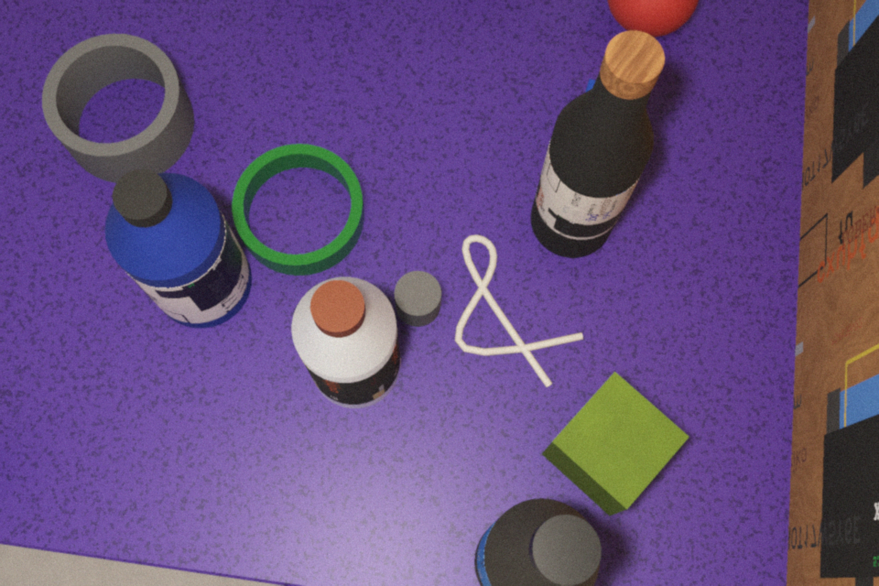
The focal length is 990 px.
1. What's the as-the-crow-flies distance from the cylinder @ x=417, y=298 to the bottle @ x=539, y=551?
The distance is about 27.1 centimeters.
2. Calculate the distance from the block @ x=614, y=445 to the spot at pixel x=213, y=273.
Best guess: 27.1 centimeters.
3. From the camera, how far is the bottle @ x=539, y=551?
Close to 43.3 centimeters.
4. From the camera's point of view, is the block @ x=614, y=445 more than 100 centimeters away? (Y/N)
N.
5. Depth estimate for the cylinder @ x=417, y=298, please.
The cylinder @ x=417, y=298 sits about 67.4 centimeters away.
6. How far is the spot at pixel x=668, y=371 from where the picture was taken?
69.2 centimeters.
